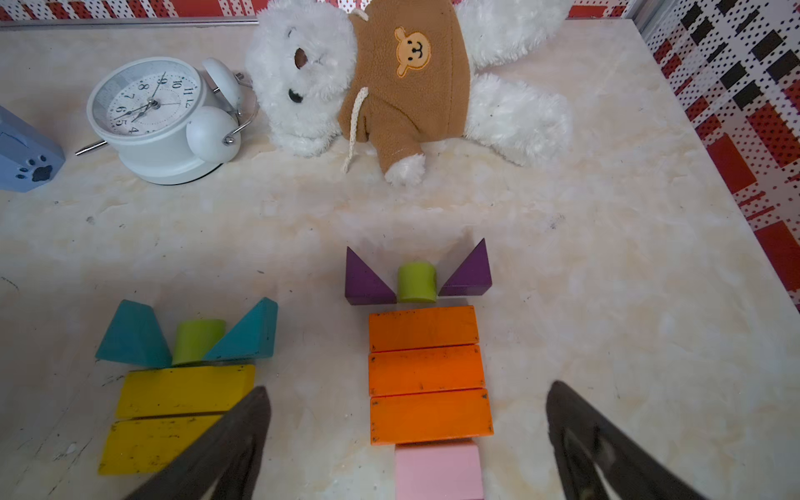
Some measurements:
remaining TCP advance to the alarm clock? [millimetres]
=> approximately 222 millimetres
remaining TCP advance to the purple triangle at x=471, y=280? [millimetres]
=> approximately 133 millimetres
To get the tool pointing straight at the alarm clock, which way do I go and by how much? [millimetres]
=> left by 223 millimetres; up by 69 millimetres
In which lateral direction, left or right, does the purple triangle at x=471, y=280 sit relative to the gripper?
=> right
